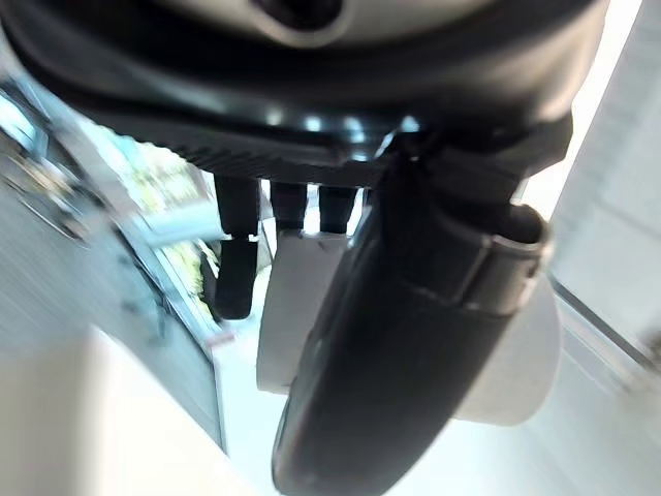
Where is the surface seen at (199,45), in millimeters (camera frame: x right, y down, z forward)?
(-20, -30, 43)

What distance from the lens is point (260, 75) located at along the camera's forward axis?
0.045 m

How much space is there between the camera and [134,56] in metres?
0.044

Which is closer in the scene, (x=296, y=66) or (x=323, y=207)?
(x=296, y=66)

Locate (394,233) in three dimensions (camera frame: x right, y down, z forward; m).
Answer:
(0.009, -0.005, 0.055)

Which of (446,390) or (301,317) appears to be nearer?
(446,390)

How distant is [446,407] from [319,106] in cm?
6.2

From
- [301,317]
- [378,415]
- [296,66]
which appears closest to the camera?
[296,66]

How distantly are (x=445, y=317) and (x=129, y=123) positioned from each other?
6.5cm

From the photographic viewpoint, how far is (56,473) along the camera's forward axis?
0.424 feet

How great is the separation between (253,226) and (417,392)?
98 mm

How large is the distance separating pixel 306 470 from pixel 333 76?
8.6 centimetres

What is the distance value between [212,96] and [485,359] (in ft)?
0.220

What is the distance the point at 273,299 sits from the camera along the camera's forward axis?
0.118 m

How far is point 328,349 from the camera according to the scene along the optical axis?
0.062 m

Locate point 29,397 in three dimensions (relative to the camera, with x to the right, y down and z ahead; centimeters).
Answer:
(-15.1, 6.6, 14.6)

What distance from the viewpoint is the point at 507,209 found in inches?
2.14

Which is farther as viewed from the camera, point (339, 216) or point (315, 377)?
point (339, 216)

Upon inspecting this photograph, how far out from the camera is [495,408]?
109 millimetres

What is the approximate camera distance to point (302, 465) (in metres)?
0.077

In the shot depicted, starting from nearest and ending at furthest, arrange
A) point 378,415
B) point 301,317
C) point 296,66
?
1. point 296,66
2. point 378,415
3. point 301,317

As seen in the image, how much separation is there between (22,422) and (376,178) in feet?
0.631

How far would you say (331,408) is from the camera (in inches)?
2.58
